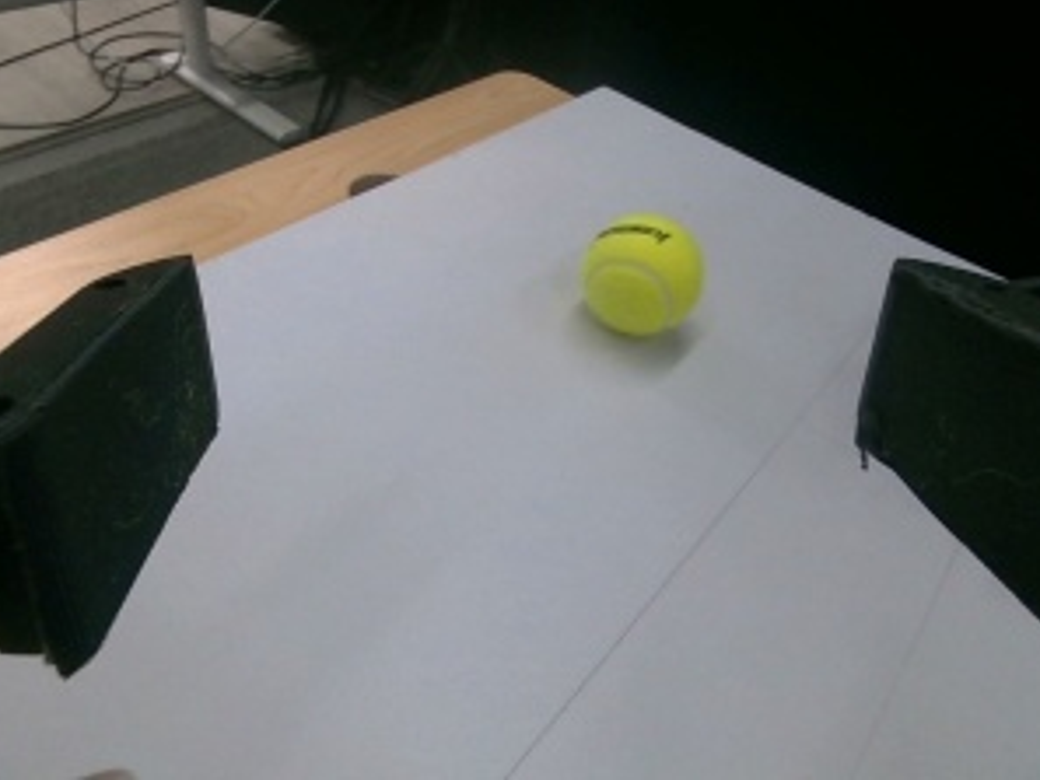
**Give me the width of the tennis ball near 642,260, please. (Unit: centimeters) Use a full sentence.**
For the tennis ball near 642,260, the width is 6.2 centimeters.

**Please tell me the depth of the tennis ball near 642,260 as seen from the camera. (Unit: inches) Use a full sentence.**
Measured from the camera, the tennis ball near 642,260 is 15.4 inches away.

